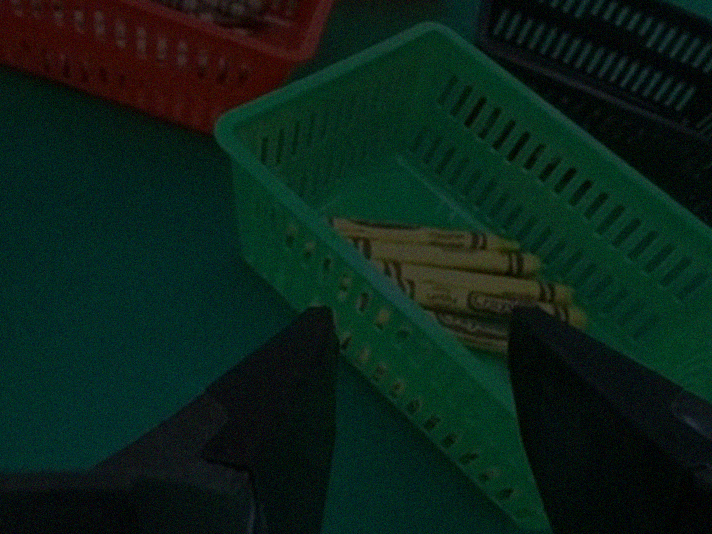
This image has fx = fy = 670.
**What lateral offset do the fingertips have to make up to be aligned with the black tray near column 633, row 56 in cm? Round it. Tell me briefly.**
About 14 cm to the right, I think.

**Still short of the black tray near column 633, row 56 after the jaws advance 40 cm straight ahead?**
Nope

